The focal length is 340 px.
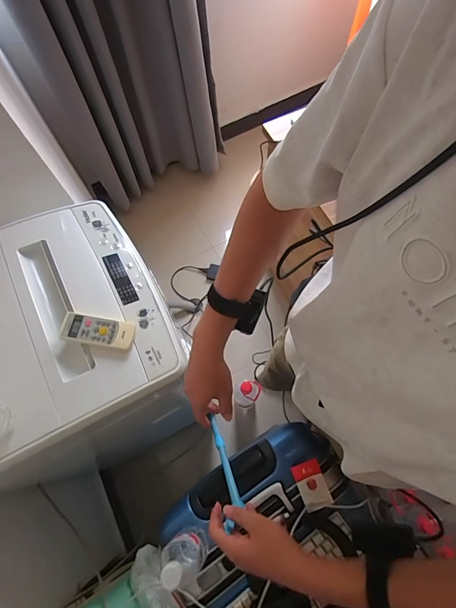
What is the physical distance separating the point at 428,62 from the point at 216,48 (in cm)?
167.4

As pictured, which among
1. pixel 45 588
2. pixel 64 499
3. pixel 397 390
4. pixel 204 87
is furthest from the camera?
pixel 204 87

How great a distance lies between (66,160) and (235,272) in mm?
1559

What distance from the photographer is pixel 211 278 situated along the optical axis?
1698 mm

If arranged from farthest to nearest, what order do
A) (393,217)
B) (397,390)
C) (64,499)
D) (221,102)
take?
(221,102) → (64,499) → (397,390) → (393,217)

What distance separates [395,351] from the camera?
29.8 cm

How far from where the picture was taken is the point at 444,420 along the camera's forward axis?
0.271m

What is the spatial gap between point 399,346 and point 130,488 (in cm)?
129.7

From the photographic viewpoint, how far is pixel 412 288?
0.250m

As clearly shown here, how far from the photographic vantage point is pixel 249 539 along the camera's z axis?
1.452 ft

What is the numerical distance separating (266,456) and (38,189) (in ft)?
2.881

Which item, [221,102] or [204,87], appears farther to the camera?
[221,102]

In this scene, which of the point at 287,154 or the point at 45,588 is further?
the point at 45,588

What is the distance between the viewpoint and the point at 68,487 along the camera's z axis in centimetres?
117.2

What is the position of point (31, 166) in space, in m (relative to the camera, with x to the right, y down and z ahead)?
(-0.482, -0.339, 0.842)

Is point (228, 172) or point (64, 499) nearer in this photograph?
point (64, 499)

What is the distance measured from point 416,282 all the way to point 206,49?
1.633 metres

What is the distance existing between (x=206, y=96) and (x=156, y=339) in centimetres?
146.1

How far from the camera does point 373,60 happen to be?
25.3cm

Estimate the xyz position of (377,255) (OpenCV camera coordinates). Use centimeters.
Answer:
(11.8, -3.8, 27.1)

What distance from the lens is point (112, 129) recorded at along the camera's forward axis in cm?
164.1

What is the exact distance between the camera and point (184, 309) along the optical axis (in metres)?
1.643

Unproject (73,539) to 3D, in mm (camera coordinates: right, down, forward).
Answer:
(-495, 755, 1099)
